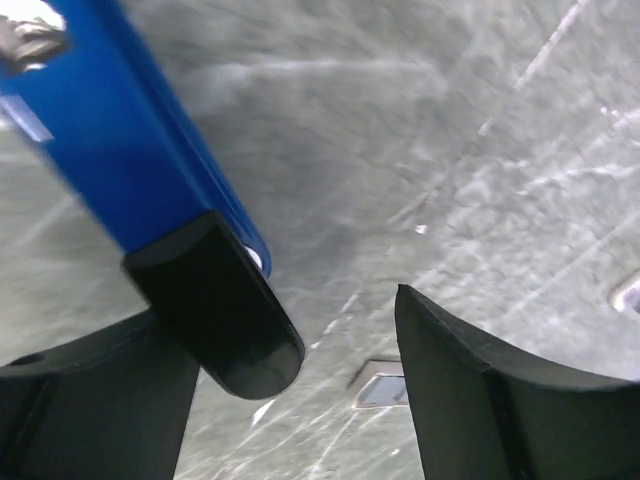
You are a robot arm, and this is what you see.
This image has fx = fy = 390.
Q: From where the camera sits, does the point at (129, 358) lie nearer than the point at (214, 80)?
A: Yep.
Q: From where the camera sits, does the point at (241, 450) lie nearer than the stapler near (131, 150)?
A: Nope.
Q: From where the camera sits, does the point at (485, 438) lie nearer than the point at (335, 149)?
A: Yep.
Q: From where the camera sits, does the point at (98, 126) lie nearer than the point at (411, 336)?
A: Yep.
Q: Measure the straight-line distance from the point at (129, 358) to the stapler near (131, 150). Tell me briefly.
A: Straight line: 4.9 cm.
Q: If you stretched a string from the point at (98, 126) straight to the point at (214, 80), how long would it be? Tell me briefly.
A: My estimate is 4.3 cm.
